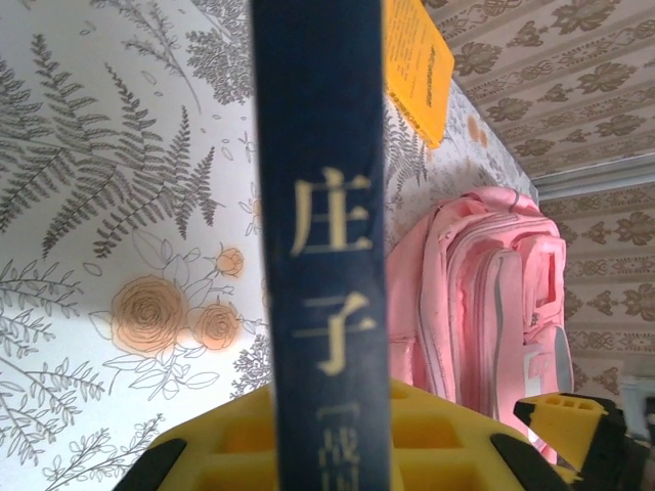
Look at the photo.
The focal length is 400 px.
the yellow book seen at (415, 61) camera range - 0.435 m
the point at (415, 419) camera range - 0.070 m
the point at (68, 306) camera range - 0.178 m
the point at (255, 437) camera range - 0.071 m
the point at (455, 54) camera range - 0.562 m
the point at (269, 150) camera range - 0.043 m
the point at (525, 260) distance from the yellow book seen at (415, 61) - 0.254 m
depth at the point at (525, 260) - 0.452 m
